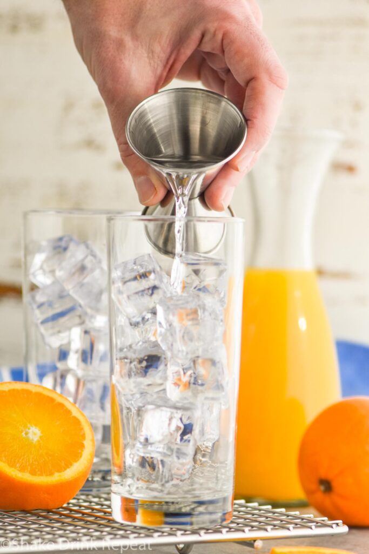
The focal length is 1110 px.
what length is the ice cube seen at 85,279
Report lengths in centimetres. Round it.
4 cm
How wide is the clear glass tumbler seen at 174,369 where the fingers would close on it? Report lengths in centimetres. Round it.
6 cm
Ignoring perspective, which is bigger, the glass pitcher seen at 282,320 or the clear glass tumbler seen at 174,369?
the glass pitcher
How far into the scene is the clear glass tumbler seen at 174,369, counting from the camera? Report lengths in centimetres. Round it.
49 cm
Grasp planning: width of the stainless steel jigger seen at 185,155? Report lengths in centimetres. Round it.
5 cm
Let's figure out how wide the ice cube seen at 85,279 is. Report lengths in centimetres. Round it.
2 cm
